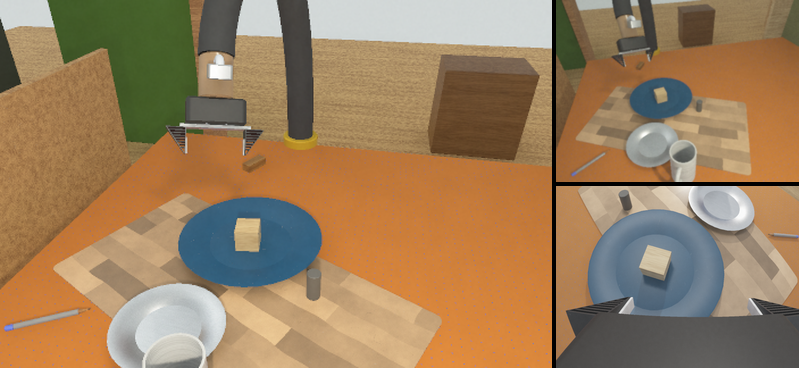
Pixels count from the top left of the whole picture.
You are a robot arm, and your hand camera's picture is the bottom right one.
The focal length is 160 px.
The distance between the lens and the cube at column 655, row 262 is 0.24 meters.
The distance between the lens and the cylinder at column 625, row 200 is 0.28 meters.
The distance between the lens and the pen at column 783, row 235 is 0.33 meters.
